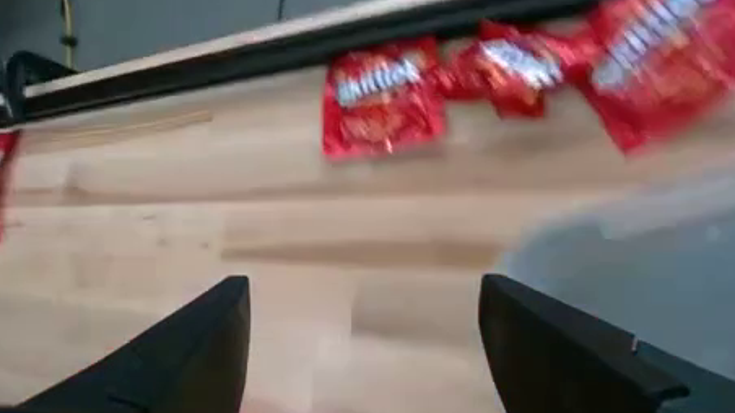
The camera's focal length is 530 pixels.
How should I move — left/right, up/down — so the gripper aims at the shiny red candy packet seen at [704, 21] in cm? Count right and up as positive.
(16.0, 5.1)
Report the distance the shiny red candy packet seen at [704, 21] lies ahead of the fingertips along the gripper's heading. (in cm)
15.2
